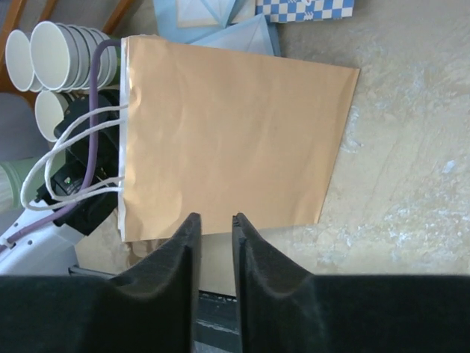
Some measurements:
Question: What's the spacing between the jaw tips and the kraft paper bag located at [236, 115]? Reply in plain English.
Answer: Approximately 20.2 cm.

